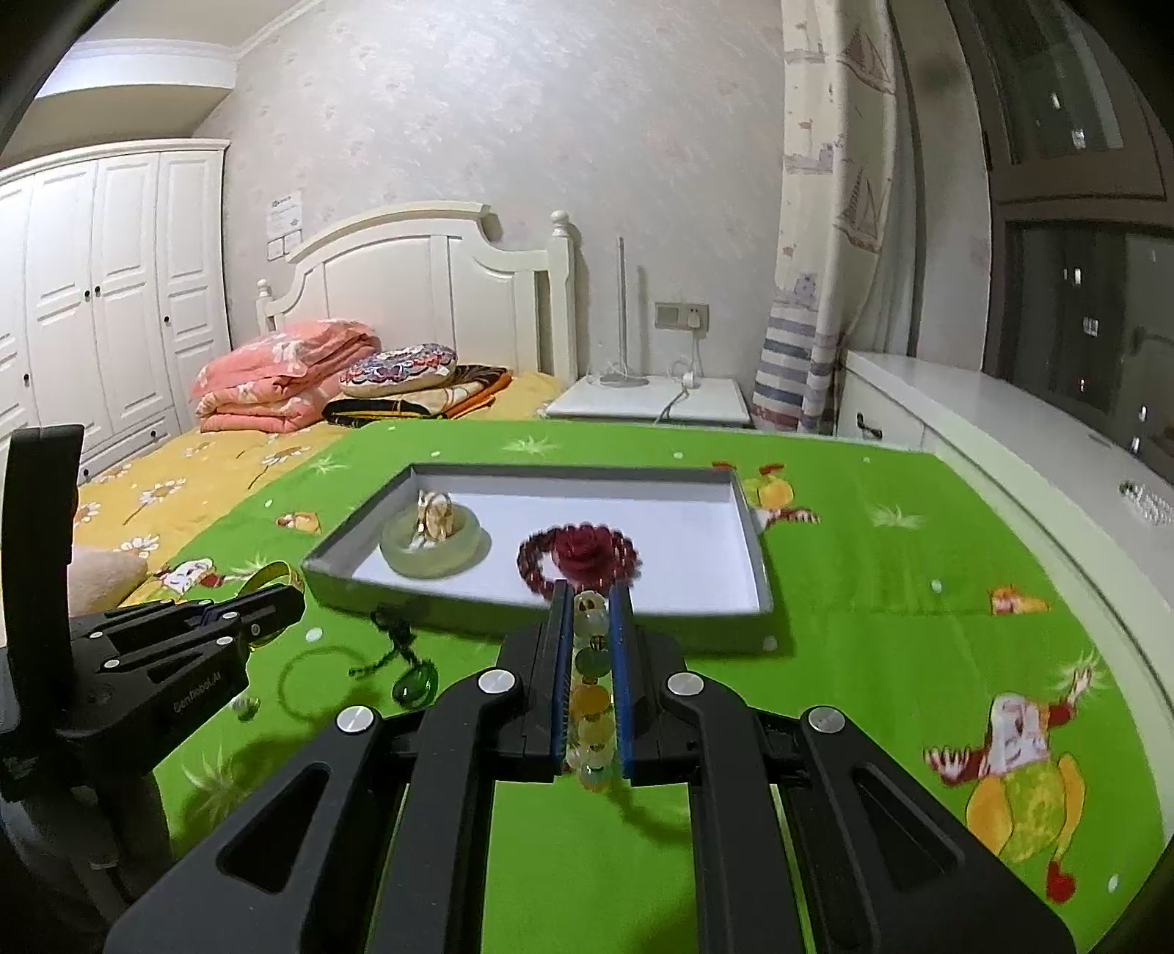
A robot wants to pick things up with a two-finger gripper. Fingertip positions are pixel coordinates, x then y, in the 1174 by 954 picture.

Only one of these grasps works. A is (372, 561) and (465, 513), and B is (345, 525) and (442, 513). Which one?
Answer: A

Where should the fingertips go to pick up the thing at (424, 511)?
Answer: [[374, 558], [487, 530]]

